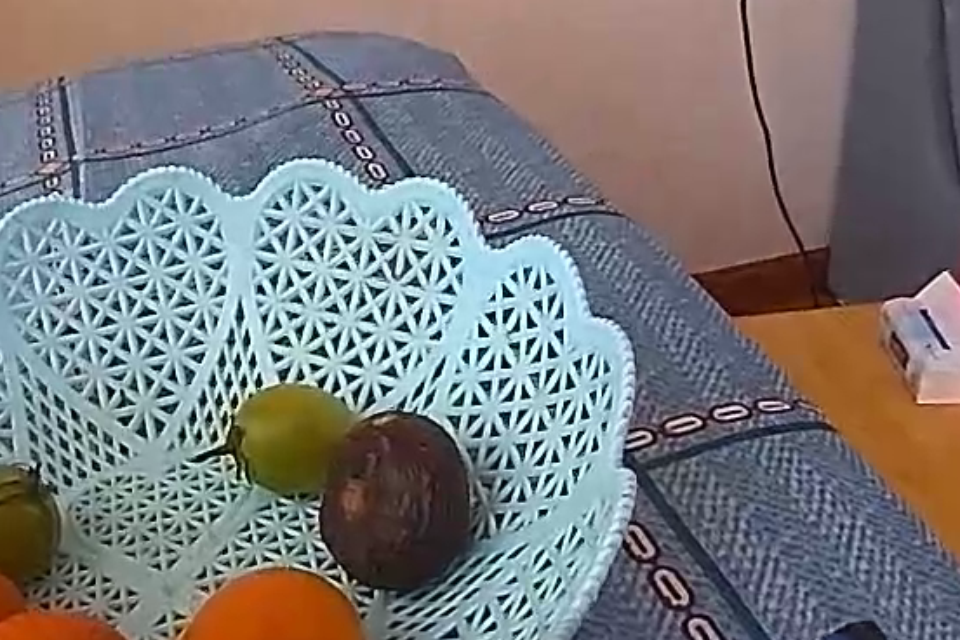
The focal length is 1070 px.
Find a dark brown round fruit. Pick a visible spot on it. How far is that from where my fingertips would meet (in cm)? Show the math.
Where the fingertips would meet: pixel (382, 630), depth ≈ 12.9 cm
Dark brown round fruit: pixel (395, 498), depth ≈ 22.2 cm
Ahead = object depth − fingertip depth = 22.2 − 12.9 = 9.3 cm
Right of the fingertips ≈ 0.3 cm
Down from the fingertips ≈ -0.3 cm
Straight-line distance = √(ahead² + right² + down²) = √(9.3² + 0.3² + (-0.3)²) = 9.3 cm
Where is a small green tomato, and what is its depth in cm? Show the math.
Location: (291, 437)
Edges: (262, 487), (309, 385)
Size in pixels = √((309 − 262)² + (487 − 385)²) = 112 px
Physical size ≈ 2.8 cm
Depth = focal length × physical size ÷ size in pixels = 1070 × 2.8 ÷ 112 = 26.8 cm
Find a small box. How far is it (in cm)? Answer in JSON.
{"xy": [941, 338], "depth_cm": 98.7}
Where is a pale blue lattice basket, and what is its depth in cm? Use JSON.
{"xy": [108, 300], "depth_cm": 30.5}
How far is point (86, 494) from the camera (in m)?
0.281
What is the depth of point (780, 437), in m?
0.281
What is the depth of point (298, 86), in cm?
49.9
